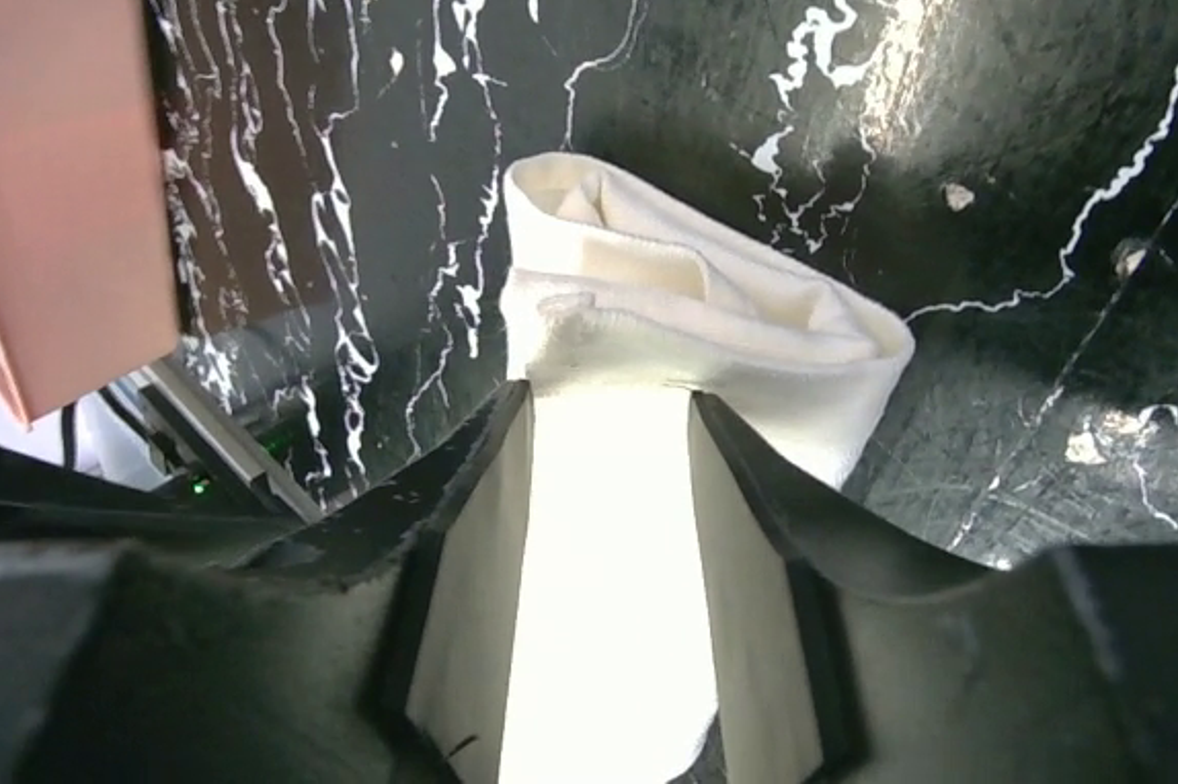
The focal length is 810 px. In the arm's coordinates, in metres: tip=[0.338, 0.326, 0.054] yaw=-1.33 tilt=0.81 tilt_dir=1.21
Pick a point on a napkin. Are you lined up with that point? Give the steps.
Napkin: pixel (704, 312)
Going straight down, the gripper lands at: (624, 390)
Gap right in the image: about 0.011 m
Gap up in the image: about 0.017 m
Image right, in the arm's axes = (cos(yaw), sin(yaw)) = (cos(-1.33), sin(-1.33)) = (0.238, -0.971)
Image up, in the arm's axes = (-sin(yaw), cos(yaw)) = (0.971, 0.238)
Move = gap right * image right + gap up * image up = 0.011 * (0.238, -0.971) + 0.017 * (0.971, 0.238) = (0.019, -0.007) m
Target = tip + move = (0.338, 0.326) + (0.019, -0.007) = (0.357, 0.319) m
Length of the move = sqrt(0.019^2 + (-0.007)^2) = 0.02025 m
Lined up (within 0.02 m)? 0.02025 >= 0.02, so no
